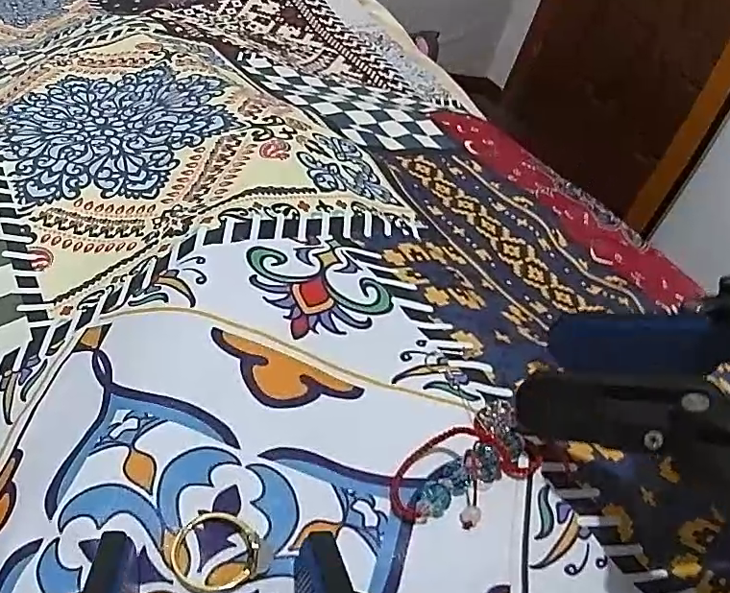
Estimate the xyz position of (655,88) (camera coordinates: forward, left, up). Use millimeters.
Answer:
(1576, -914, 656)

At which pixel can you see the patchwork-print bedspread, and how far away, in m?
(123,169), 0.244 m

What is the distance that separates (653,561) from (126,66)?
0.348 meters

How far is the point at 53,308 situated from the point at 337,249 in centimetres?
10.2

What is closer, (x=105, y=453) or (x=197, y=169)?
(x=105, y=453)

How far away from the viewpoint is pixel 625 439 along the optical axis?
0.413 feet

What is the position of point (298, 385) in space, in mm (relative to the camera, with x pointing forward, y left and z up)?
(154, 18, -23)

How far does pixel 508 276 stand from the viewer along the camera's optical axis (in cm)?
25.9

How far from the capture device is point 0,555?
105mm

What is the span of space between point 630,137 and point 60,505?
1.894 meters

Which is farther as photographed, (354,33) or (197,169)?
(354,33)

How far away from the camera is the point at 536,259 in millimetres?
279

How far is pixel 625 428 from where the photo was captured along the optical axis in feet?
0.413

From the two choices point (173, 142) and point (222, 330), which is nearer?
point (222, 330)

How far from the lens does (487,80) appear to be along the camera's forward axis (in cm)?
218.8

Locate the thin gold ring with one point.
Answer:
(214, 553)

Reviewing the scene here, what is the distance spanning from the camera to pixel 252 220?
0.662ft

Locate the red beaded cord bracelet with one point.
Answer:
(459, 471)

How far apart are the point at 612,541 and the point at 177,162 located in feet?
0.711

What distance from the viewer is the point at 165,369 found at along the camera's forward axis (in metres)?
0.145
